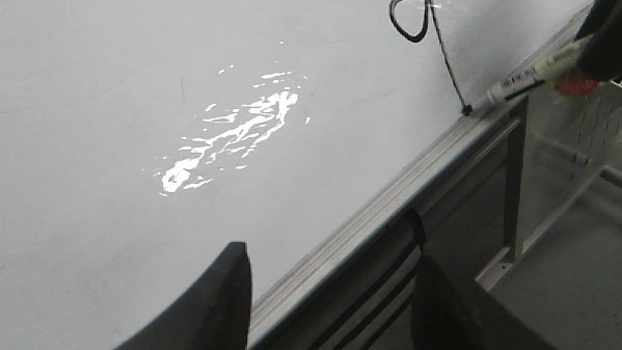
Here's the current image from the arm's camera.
Would you say the marker @ (557,63) is left or right of the gripper?
Options: left | right

right

What is the projected distance from the fingertips to the marker @ (557,63) along the approach direction?
Options: 0.135 m | 0.212 m

0.212 m

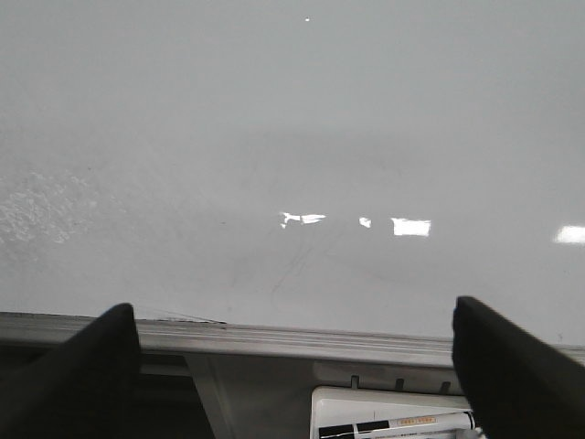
Would you say the marker is left or right of the gripper?
Options: left | right

right

What is the projected distance from the fingertips to the whiteboard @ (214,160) along the approach direction?
Options: 0.054 m | 0.375 m | 0.103 m | 0.197 m

0.197 m

